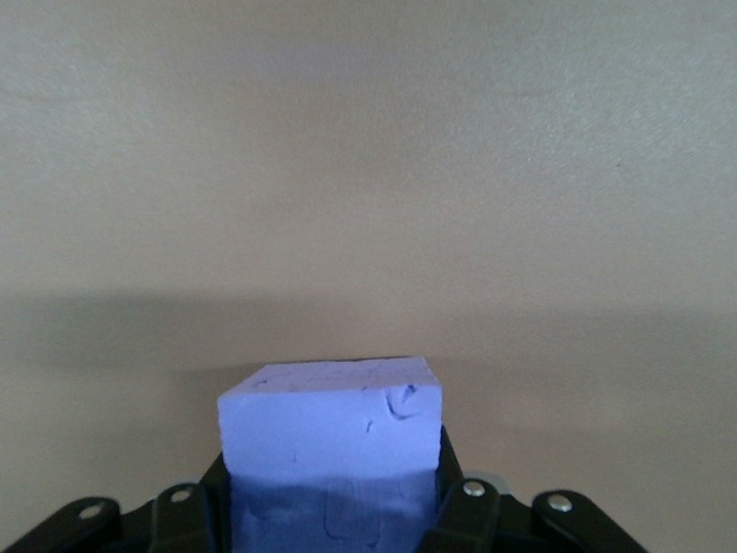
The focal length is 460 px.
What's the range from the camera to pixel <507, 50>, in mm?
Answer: The depth is 168 millimeters.
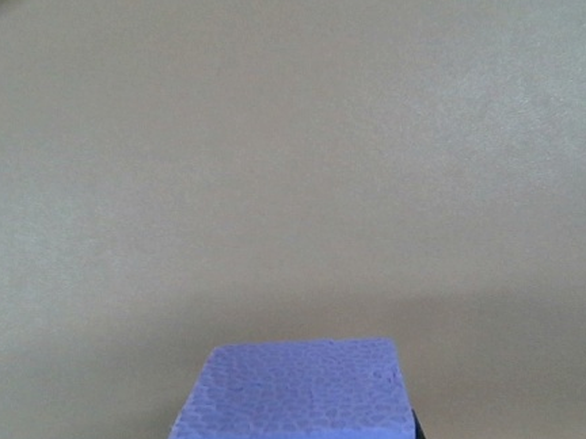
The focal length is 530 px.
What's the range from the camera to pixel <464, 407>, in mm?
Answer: The depth is 258 millimeters.
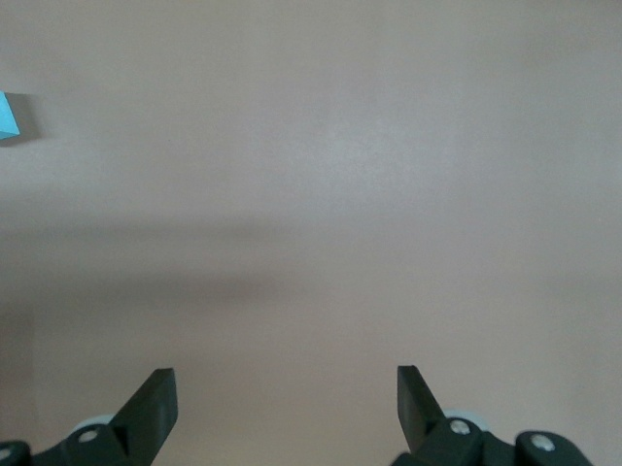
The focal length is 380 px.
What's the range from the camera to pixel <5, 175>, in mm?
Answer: The depth is 552 millimeters.
